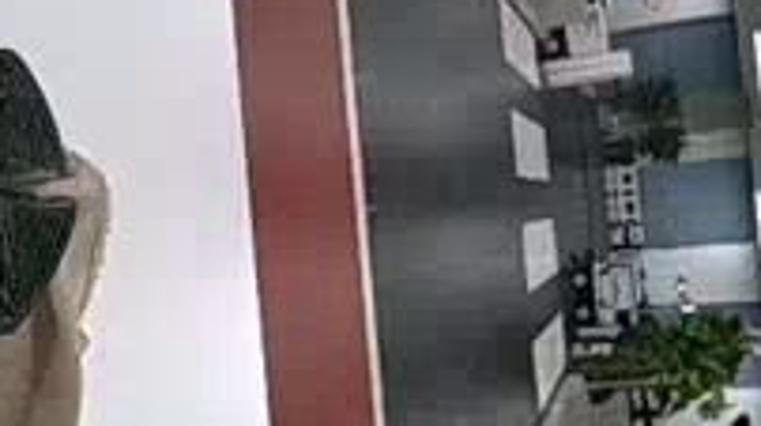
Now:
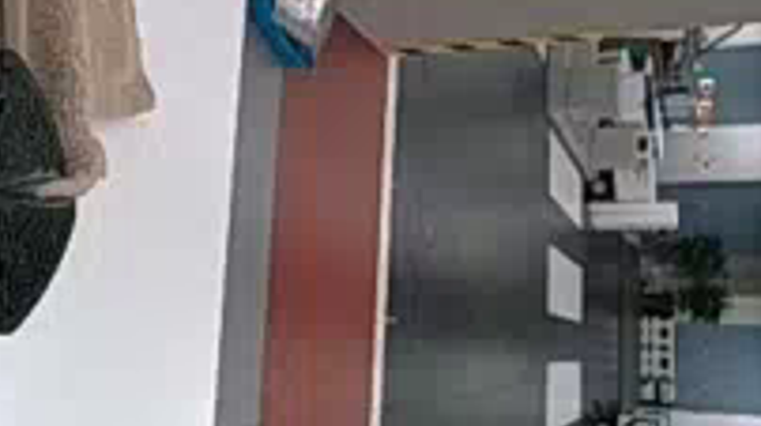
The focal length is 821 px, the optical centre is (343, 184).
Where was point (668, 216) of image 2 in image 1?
[622, 65]
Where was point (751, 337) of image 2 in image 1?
[710, 171]
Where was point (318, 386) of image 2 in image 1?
[311, 283]
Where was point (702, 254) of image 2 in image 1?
[658, 97]
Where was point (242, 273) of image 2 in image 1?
hidden
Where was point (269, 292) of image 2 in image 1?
[251, 200]
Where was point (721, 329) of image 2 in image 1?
[681, 168]
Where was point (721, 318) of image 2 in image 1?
[680, 157]
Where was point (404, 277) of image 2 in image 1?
[377, 164]
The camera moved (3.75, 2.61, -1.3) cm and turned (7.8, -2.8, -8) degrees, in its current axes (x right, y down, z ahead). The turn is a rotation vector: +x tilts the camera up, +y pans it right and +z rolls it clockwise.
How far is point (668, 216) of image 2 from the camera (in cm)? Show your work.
Match in image 1: (622, 65)
Lens distortion: small
With the camera's turn undone = (622, 65) rotated by (-7.8, 2.8, 8) degrees = (672, 219)
Disparity in x = 672 − 668 = 4 px, too small to triangulate
Depth by eye ≈ 865.9 cm
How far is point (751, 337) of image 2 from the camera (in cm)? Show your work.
Match in image 1: (710, 171)
Lens distortion: small
With the camera's turn undone = (710, 171) rotated by (-7.8, 2.8, 8) degrees = (754, 340)
Disparity in x = 754 − 751 = 3 px, too small to triangulate
Depth by eye ≈ 1308.5 cm
